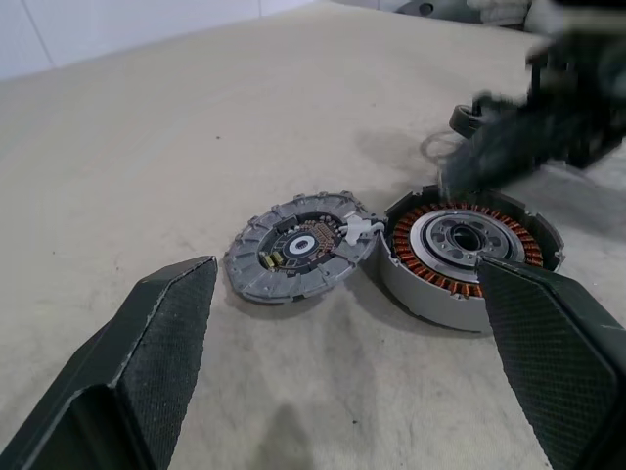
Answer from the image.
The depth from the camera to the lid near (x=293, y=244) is 8.9 in.
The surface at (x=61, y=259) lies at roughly 9.5 in from the camera.
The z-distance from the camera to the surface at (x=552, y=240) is 7.8 in.
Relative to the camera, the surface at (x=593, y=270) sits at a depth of 8.7 in.
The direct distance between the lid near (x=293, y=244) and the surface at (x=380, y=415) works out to 4.1 in.
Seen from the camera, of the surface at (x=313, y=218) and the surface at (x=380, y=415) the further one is the surface at (x=313, y=218).
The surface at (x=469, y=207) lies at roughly 9.0 in from the camera.
